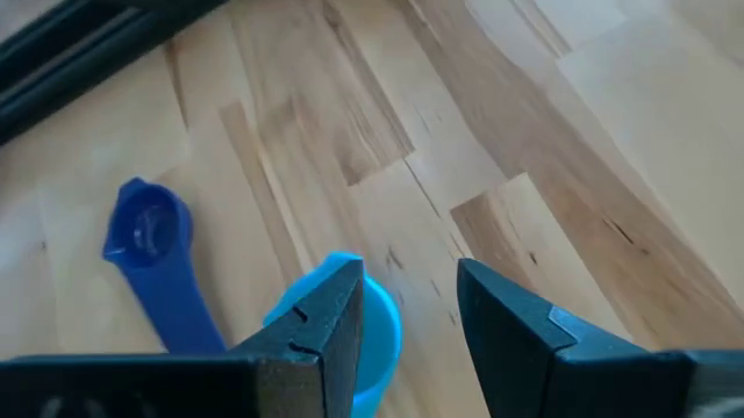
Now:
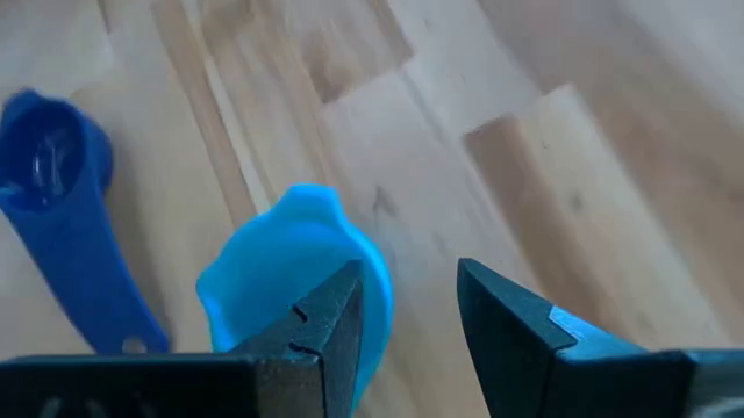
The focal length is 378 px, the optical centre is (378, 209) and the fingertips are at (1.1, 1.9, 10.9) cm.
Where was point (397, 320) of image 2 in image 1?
[407, 349]
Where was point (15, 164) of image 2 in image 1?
[124, 231]
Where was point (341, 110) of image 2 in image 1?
[362, 191]
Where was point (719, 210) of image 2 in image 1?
[633, 263]
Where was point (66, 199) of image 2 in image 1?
[164, 258]
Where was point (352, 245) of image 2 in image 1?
[373, 294]
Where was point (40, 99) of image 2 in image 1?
[143, 184]
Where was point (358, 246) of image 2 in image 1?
[377, 295]
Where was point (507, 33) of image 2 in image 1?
[481, 133]
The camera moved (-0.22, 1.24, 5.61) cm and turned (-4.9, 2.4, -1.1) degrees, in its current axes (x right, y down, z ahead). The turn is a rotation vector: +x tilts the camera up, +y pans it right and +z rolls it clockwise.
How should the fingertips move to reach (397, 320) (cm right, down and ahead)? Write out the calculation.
Match in image 1: (407, 349)
Lens distortion: small
Without the rotation = (407, 349) rotated by (4.9, -2.4, 1.1) degrees = (388, 313)
Disparity in x = 388 - 397 = -9 px, too small to triangulate
Depth ≈ 13.9 cm
Right of the camera = (x - centre x) × depth / focal length = (397 - 378) × 13.9 / 378 = 0.7 cm
Down from the camera = (y - centre y) × depth / focal length = (320 - 209) × 13.9 / 378 = 4.1 cm
Offset = (right, down, depth) - fingertips = (0.7, 4.1, 13.9) - (1.1, 1.9, 10.9) = (-0.4, 2.2, 3.0) cm
If I closed now, would that point be between the fingertips? no
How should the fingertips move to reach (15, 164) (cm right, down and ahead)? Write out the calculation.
Match in image 1: (124, 231)
Lens distortion: small
Without the rotation = (124, 231) rotated by (4.9, -2.4, 1.1) degrees = (100, 194)
Disparity in x = 100 - 15 = 85 px
Pixels from centre = 100 - 378 = -278 px
Depth = (focal length × move right - pixels from centre × move ahead) / disparity = (378 × (-0.22) - (-278) × 5.61) / 85 = (-83.16 - (-1559.58)) / 85 = 1476.42 / 85 = 17.4 cm
Right of the camera ≈ -16.9 cm
Down from the camera ≈ -2.1 cm
Offset = (right, down, depth) - fingertips = (-16.9, -2.1, 17.4) - (1.1, 1.9, 10.9) = (-18.0, -4.0, 6.5) cm
If I closed now, would that point be between the fingertips? no
